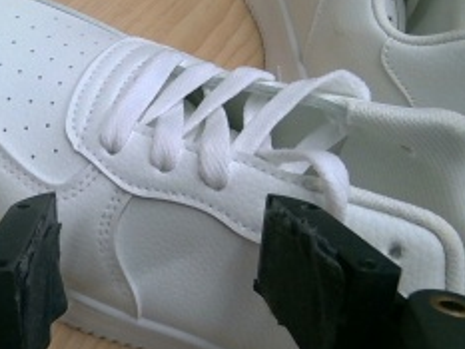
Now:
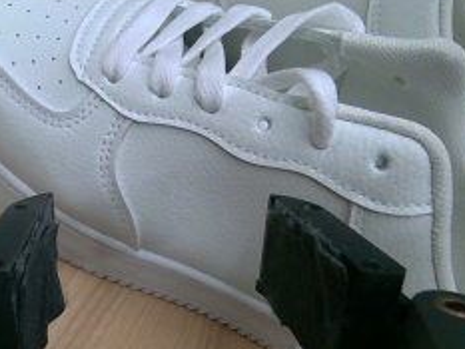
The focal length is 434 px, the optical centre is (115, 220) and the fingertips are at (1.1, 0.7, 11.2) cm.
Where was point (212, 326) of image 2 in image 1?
out of view
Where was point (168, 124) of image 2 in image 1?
[171, 200]
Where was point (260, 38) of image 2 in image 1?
[265, 106]
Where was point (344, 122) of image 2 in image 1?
[356, 207]
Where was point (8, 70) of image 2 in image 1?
[0, 138]
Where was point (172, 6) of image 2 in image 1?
[172, 67]
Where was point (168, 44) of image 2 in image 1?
[168, 110]
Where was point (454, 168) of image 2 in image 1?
[464, 244]
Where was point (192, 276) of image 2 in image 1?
[194, 343]
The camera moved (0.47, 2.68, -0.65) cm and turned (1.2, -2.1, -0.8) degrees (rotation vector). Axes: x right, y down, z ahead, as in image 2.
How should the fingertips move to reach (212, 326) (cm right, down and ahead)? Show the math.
Same point in image 1: out of view, so can't triangulate
Estimated depth ~ 18.3 cm
Right of the camera = (x - centre x) * depth / focal length = (212 - 115) * 18.3 / 434 = 4.1 cm
Down from the camera = (y - centre y) * depth / focal length = (326 - 220) * 18.3 / 434 = 4.5 cm
From the fingertips = (right, down, depth) - fingertips = (4.1, 4.5, 18.3) - (1.1, 0.7, 11.2) = (3.0, 3.8, 7.1) cm
Would closing now pinch that exact spot? no
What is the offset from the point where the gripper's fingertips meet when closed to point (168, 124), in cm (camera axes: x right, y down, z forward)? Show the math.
Same point in image 1: (171, 200)
Lens distortion: small
Without the rotation = (171, 200) rotated by (-1.2, 2.1, 0.8) degrees = (187, 210)
Disparity in y = 210 - 124 = 86 px
Pixels from centre = 210 - 220 = -10 px
Depth = (focal length * move down - pixels from centre * move ahead) / disparity = (434 * 2.68 - (-10) * (-0.65)) / 86 = (1163.12 - 6.5) / 86 = 1156.62 / 86 = 13.4 cm
Right of the camera = (x - centre x) * depth / focal length = (168 - 115) * 13.4 / 434 = 1.6 cm
Down from the camera = (y - centre y) * depth / focal length = (124 - 220) * 13.4 / 434 = -3.0 cm
From the fingertips = (right, down, depth) - fingertips = (1.6, -3.0, 13.4) - (1.1, 0.7, 11.2) = (0.5, -3.7, 2.2) cm
Would closing now pinch that exact spot? no
